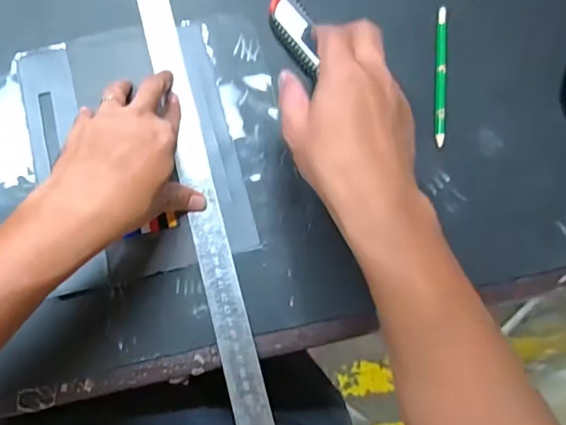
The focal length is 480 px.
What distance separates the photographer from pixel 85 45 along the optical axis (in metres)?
0.413

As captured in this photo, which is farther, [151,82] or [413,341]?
[151,82]

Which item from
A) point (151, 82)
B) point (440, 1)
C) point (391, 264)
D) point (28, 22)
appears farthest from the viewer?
point (440, 1)

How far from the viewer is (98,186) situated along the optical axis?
0.290 metres

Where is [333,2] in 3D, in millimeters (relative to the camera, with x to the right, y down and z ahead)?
(47, -201, 464)

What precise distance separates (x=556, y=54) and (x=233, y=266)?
360mm

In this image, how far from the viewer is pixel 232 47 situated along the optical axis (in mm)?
442

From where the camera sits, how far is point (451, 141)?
461 millimetres

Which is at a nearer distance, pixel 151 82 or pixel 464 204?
pixel 151 82

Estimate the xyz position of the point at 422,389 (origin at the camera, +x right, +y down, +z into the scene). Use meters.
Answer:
(0.079, 0.104, 0.321)

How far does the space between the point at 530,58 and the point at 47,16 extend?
45.2 centimetres

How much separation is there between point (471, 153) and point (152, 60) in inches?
11.73

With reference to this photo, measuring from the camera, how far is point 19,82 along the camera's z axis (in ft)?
1.306

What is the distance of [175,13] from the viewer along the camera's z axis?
434 mm

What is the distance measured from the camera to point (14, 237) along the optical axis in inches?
10.49

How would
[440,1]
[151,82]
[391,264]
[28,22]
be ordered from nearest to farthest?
[391,264] < [151,82] < [28,22] < [440,1]

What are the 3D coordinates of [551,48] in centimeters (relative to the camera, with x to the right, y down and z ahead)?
(24.4, -15.5, 49.1)

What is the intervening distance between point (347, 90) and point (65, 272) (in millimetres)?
208

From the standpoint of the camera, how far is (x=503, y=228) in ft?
1.477

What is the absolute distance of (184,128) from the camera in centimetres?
41.9

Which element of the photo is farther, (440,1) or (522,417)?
(440,1)

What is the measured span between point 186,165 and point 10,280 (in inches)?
7.40

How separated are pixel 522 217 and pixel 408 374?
0.207 meters
